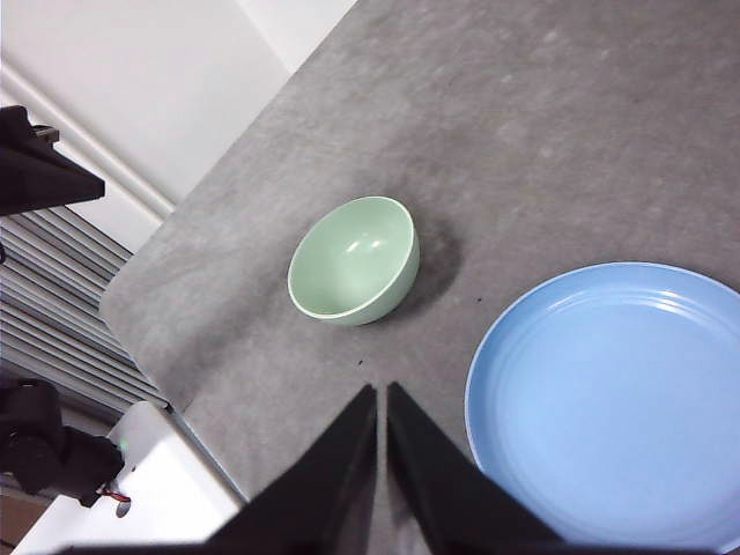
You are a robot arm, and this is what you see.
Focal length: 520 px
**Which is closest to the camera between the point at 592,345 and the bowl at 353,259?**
point at 592,345

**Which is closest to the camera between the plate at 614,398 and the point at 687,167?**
plate at 614,398

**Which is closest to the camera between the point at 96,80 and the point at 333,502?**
point at 333,502

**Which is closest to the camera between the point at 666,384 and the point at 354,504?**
point at 354,504

